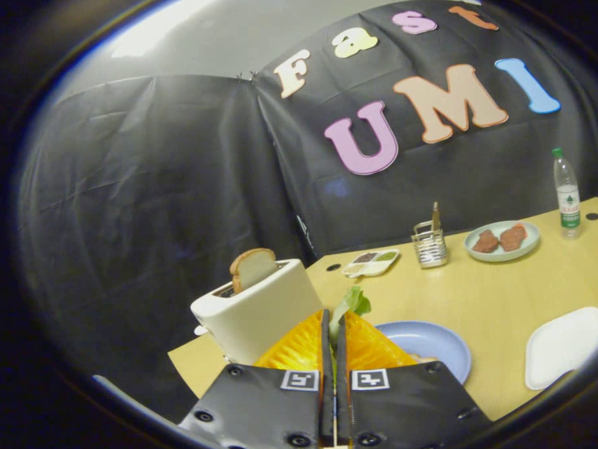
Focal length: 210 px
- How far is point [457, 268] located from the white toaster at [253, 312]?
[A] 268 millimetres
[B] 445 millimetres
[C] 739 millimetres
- [B] 445 millimetres
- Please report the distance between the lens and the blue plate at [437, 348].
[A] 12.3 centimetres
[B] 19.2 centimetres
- [B] 19.2 centimetres
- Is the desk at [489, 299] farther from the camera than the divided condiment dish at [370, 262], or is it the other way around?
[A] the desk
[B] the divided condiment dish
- [B] the divided condiment dish
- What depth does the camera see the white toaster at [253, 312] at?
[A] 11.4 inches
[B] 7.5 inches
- [A] 11.4 inches
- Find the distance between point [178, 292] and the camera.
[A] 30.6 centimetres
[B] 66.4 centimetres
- [B] 66.4 centimetres
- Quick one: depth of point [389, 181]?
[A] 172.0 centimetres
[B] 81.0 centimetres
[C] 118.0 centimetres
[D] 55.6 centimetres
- [B] 81.0 centimetres
